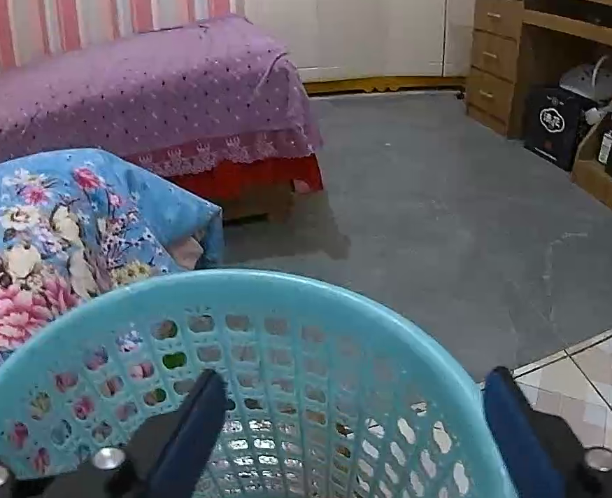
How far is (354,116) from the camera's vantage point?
206.3 cm

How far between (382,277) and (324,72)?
1.679 meters

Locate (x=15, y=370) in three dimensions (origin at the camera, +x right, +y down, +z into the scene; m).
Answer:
(-0.154, 0.061, 0.182)

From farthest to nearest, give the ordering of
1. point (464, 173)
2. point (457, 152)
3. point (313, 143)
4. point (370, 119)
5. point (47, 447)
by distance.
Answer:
point (370, 119) → point (457, 152) → point (464, 173) → point (313, 143) → point (47, 447)

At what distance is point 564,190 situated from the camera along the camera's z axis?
135.0 centimetres

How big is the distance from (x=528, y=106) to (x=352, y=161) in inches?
33.16

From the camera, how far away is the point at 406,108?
7.034 feet

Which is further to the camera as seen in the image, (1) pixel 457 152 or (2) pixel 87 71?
(1) pixel 457 152

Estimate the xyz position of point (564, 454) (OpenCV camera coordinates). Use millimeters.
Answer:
(51, 42, 68)

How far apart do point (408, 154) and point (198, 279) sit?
152.5 cm

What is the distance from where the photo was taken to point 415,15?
86.92 inches

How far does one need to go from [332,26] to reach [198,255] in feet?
6.728

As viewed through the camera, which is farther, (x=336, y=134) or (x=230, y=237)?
(x=336, y=134)

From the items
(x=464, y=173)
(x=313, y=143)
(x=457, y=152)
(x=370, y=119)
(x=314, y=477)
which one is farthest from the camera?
(x=370, y=119)

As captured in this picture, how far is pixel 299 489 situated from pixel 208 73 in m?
0.893

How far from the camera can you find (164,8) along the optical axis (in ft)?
7.926

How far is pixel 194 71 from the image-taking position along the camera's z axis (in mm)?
927

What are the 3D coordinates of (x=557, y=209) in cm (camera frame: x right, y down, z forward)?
(81.5, -13.2, 123.0)

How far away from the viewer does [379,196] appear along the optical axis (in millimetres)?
1358

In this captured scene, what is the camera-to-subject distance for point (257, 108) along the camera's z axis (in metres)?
0.976

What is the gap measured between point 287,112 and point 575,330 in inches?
32.73

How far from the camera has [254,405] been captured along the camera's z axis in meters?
0.272

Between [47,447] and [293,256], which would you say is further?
[293,256]
